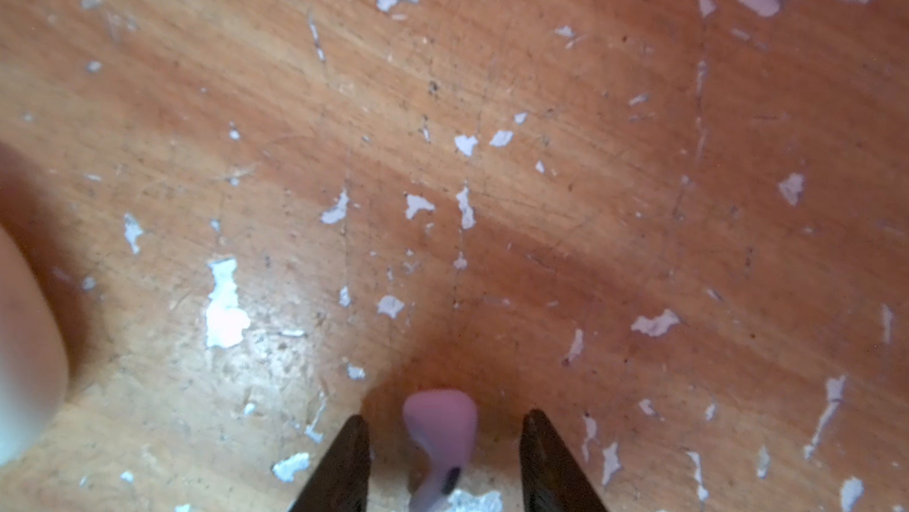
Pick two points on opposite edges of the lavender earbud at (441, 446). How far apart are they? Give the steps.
True span ≈ 2.7 cm
Opposite edges: (437, 388), (445, 499)
Span in the image = √((445 − 437)² + (499 − 388)²) = 111 px
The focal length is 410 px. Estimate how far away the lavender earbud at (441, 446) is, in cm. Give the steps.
Distance from the camera = focal length × true span ÷ span in the image = 410 × 2.7 ÷ 111 = 10.0 cm
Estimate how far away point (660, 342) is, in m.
0.10
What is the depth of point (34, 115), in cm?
8.6
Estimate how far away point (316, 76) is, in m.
0.09
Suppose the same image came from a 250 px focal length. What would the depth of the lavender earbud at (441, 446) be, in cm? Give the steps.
Distance from the camera = focal length × true span ÷ span in the image = 250 × 2.7 ÷ 111 = 6.1 cm
